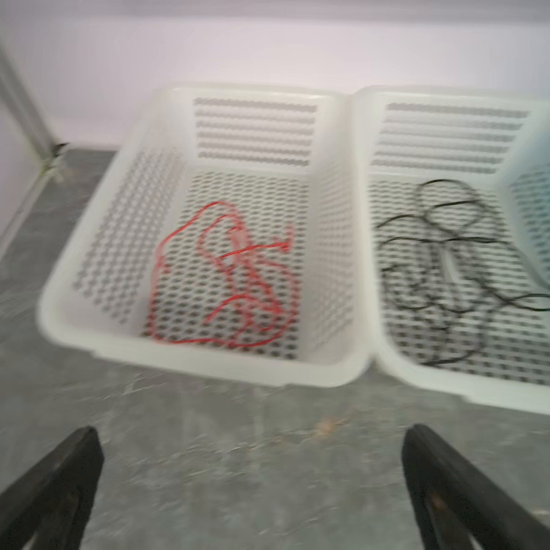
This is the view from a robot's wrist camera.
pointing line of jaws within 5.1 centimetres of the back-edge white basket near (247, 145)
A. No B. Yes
B. Yes
